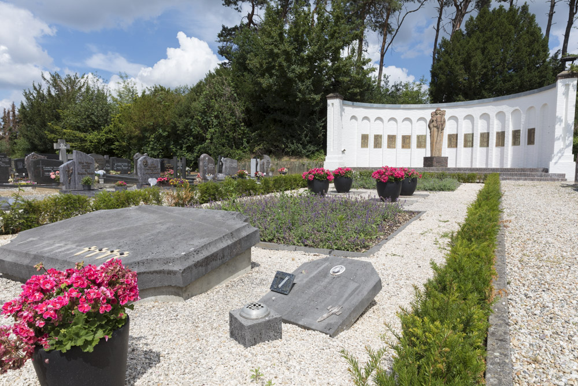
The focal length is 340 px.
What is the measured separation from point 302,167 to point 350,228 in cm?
1614

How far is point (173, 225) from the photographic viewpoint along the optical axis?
414cm

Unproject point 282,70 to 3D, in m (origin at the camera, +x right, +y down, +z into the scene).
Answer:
(-0.42, -8.44, 23.20)

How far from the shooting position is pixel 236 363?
91.4 inches

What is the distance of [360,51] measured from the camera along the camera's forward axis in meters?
29.1

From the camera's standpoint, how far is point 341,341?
264 cm

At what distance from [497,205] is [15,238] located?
319 inches

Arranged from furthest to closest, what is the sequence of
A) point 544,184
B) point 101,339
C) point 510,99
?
1. point 510,99
2. point 544,184
3. point 101,339

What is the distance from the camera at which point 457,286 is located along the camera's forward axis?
2732 millimetres

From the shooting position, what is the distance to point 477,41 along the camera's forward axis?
89.1 feet

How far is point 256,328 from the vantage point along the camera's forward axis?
2537 mm

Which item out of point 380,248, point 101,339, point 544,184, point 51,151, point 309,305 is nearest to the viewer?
point 101,339

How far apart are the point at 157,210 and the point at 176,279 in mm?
2015

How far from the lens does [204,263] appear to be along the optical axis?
11.1 feet

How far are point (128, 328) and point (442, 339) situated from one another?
69.2 inches

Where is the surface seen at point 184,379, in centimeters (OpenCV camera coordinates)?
(-68, 121, 217)

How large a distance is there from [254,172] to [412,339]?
18.5 metres

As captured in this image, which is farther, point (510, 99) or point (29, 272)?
point (510, 99)

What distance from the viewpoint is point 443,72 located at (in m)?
28.2

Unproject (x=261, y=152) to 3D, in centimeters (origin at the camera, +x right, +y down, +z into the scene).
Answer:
(-215, -318, 2633)

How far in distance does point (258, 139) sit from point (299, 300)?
79.0 ft

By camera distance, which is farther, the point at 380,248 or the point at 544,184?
the point at 544,184

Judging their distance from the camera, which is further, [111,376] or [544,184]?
[544,184]
